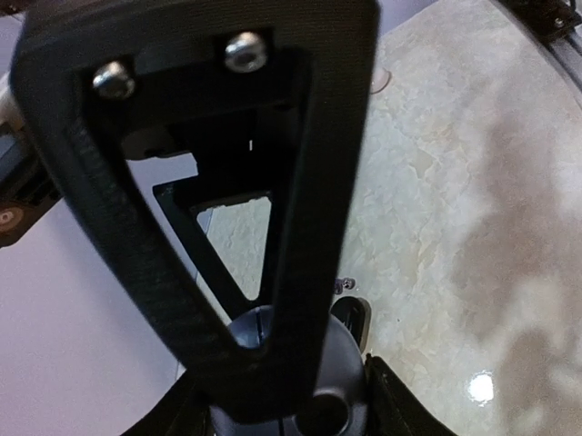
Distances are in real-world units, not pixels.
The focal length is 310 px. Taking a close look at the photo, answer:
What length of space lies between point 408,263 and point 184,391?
266 mm

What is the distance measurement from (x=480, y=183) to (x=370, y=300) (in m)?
0.16

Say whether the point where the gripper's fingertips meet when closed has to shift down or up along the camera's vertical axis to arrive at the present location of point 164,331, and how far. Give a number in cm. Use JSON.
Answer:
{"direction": "up", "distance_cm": 3.3}

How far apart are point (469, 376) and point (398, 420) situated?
198mm

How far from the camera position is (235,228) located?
59.7 centimetres

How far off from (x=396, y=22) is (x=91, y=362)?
0.89 metres

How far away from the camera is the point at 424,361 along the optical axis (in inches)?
9.16

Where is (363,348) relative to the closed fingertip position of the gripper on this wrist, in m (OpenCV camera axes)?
(0.074, 0.082, 0.192)

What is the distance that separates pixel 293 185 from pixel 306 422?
0.209 ft

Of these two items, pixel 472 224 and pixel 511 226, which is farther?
pixel 472 224

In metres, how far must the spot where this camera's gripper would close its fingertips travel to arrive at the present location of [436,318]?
0.20

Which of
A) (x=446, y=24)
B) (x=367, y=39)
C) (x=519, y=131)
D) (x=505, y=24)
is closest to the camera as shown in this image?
(x=367, y=39)

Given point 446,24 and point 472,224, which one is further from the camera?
point 446,24

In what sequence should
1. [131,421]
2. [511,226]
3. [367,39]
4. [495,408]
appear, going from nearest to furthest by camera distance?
[367,39], [495,408], [511,226], [131,421]

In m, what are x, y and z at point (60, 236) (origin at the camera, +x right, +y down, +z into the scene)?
(-0.448, 0.045, 0.495)

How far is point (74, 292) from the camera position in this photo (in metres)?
0.48

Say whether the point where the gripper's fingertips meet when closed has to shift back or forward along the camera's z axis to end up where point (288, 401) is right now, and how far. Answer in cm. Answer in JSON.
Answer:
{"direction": "back", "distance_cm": 4.1}

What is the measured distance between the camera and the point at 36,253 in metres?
0.45

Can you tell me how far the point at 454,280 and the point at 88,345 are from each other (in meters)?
0.60

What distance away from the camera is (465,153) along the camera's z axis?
0.29 meters

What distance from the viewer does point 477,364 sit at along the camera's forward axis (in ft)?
0.64

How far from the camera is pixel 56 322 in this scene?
1.441ft

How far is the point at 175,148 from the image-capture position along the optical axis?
0.346ft

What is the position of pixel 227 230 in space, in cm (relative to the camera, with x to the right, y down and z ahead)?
(-12.3, 3.3, 62.0)

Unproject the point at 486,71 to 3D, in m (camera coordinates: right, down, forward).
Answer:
(0.241, -0.174, 0.296)

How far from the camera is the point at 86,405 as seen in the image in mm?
416

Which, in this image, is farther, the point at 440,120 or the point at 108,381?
the point at 108,381
